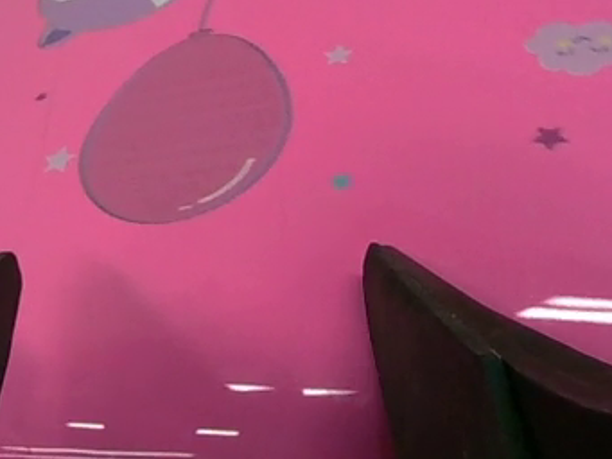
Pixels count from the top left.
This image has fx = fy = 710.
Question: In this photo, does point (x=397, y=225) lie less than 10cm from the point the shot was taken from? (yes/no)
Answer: No.

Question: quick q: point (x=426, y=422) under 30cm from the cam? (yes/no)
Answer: Yes.

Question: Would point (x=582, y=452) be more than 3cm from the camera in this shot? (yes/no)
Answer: Yes.

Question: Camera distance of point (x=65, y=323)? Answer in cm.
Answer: 16.5cm.

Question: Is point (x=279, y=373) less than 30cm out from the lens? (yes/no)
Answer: Yes.

